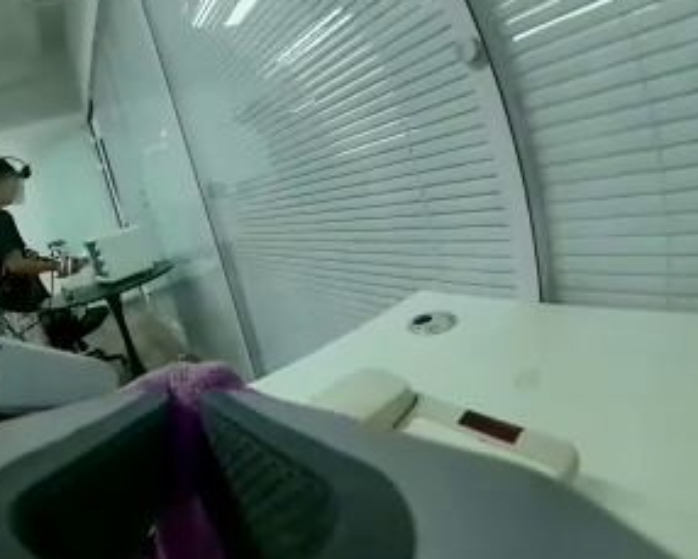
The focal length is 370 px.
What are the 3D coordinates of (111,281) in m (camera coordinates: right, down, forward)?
(-1.211, 0.056, 1.665)

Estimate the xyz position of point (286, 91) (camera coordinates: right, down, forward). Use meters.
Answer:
(-0.110, -0.399, 0.731)

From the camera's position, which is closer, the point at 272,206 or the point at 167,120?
the point at 272,206

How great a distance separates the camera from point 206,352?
2.110 m

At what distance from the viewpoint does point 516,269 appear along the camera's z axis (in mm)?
534

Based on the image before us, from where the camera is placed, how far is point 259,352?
142.9 cm

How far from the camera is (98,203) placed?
3500 mm

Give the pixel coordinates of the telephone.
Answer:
(452, 428)

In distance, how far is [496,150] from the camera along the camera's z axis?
0.475 metres

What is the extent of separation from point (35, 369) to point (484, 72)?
52.2cm

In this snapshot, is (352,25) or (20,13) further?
(20,13)

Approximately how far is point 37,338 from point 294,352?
1.337 m

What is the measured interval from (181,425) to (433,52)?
546 millimetres

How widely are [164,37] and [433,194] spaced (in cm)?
113.8

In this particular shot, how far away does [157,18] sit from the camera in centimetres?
101.3

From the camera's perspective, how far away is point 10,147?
8.909 feet

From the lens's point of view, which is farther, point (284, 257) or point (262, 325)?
point (262, 325)

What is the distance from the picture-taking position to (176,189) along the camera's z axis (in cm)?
148.1
